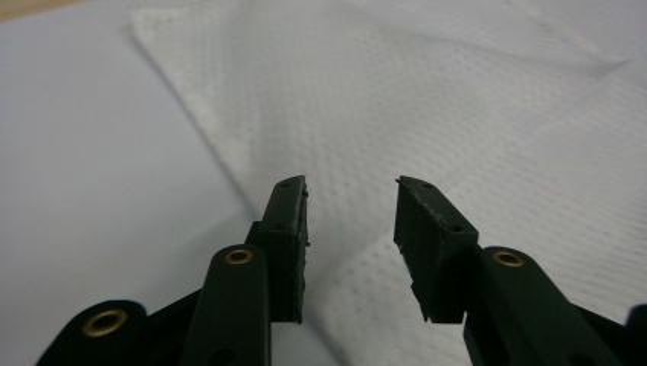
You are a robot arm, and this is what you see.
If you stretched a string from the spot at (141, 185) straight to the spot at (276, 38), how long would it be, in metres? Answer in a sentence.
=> It comes to 0.124 m.
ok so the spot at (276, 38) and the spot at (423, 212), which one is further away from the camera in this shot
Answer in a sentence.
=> It would be the spot at (276, 38).
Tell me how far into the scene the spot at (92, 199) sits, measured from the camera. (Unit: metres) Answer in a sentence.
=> The depth is 0.148 m.
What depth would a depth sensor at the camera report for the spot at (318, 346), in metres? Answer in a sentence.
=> It's roughly 0.127 m from the lens.
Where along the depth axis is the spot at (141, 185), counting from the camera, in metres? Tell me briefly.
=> Roughly 0.153 m from the viewpoint.
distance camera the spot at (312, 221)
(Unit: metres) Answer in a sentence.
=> It's 0.152 m away.
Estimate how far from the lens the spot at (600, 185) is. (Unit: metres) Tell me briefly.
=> Around 0.181 m.
